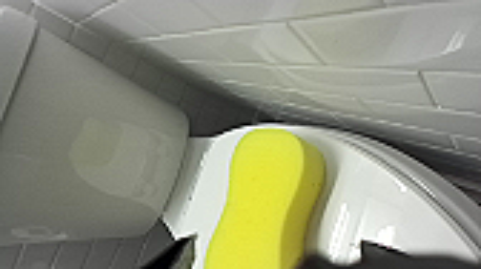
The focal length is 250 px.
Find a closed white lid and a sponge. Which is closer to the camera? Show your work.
Closed white lid: at (373, 207), depth ~ 27.8 cm
Sponge: at (267, 193), depth ~ 30.8 cm
Comparison: 27.8 < 30.8
Closer to the camera: closed white lid
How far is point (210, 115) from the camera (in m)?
0.81
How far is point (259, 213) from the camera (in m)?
0.31
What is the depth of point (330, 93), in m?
0.33
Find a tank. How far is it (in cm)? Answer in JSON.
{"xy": [87, 150], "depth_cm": 45.8}
